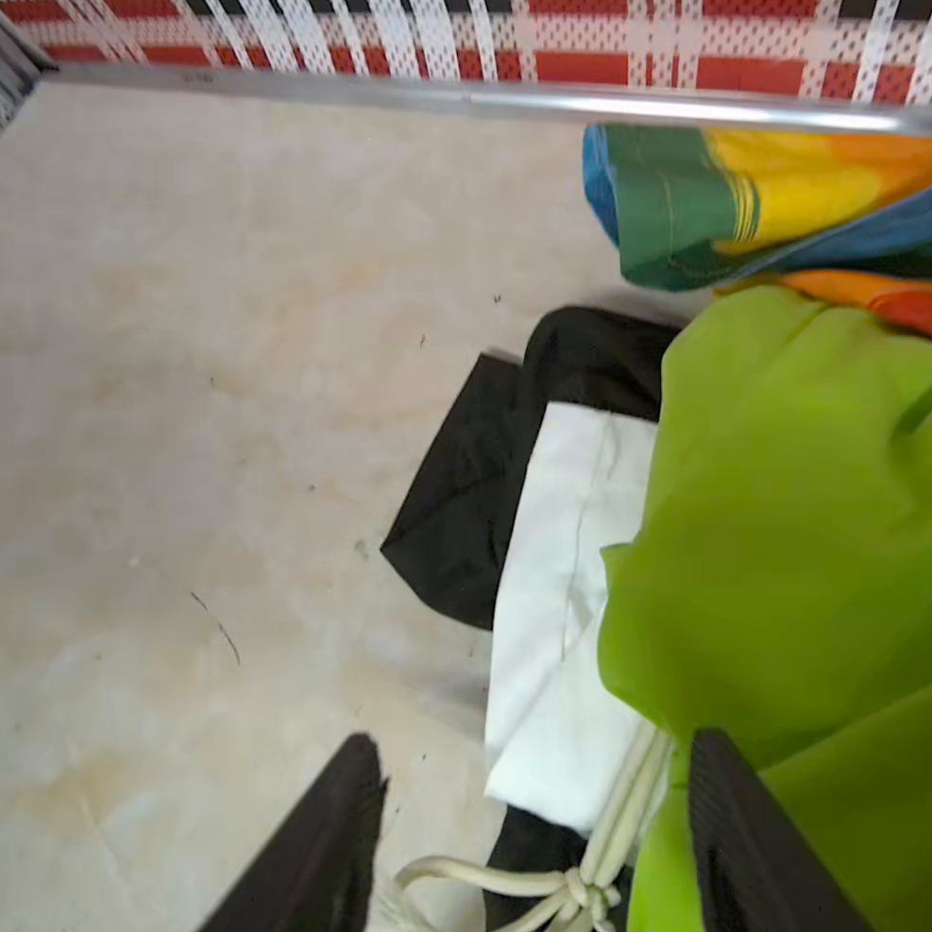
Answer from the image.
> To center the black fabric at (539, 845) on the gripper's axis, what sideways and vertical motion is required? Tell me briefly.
I'd say 0.1 inches right and 5.2 inches down.
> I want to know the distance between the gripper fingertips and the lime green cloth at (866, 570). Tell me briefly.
That's about 3.6 inches.
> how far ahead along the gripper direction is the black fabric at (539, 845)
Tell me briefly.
2.7 inches in the pointing direction.
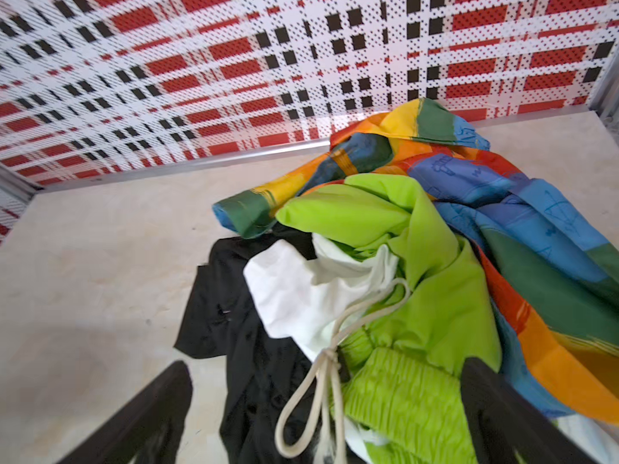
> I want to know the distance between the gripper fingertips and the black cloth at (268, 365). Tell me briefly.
That's about 9.1 inches.
